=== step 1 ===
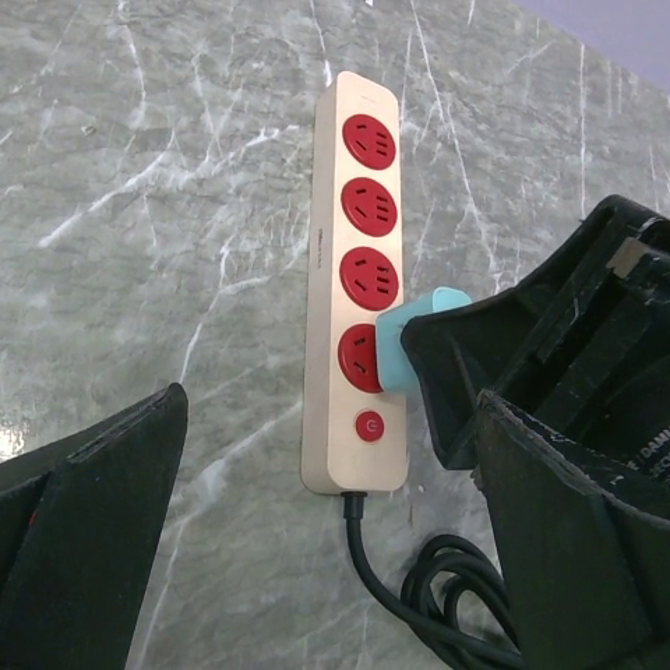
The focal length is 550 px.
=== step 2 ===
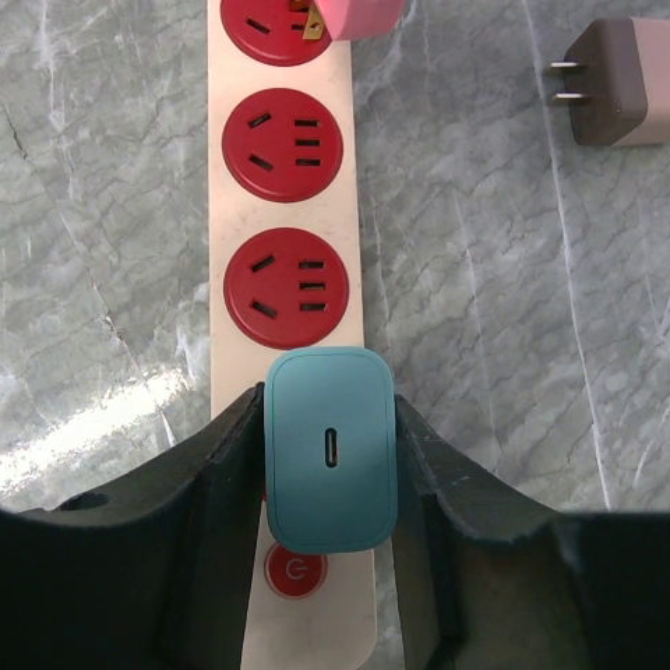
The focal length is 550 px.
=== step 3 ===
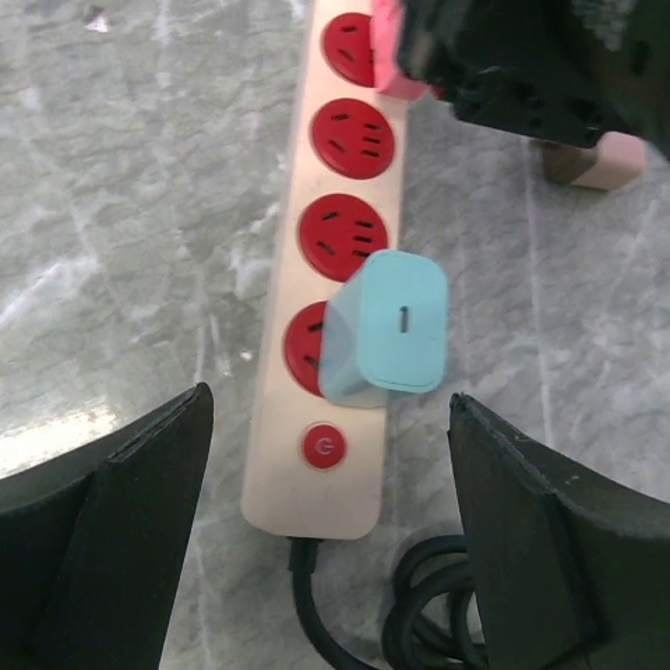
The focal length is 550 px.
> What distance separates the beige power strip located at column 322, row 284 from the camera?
About 0.205 m.
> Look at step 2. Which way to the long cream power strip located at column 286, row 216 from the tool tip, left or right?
Left.
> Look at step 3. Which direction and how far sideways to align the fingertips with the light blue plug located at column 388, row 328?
0.017 m right.
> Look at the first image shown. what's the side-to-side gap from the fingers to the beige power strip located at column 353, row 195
0.005 m right.
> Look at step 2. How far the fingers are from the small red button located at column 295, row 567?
About 0.047 m.
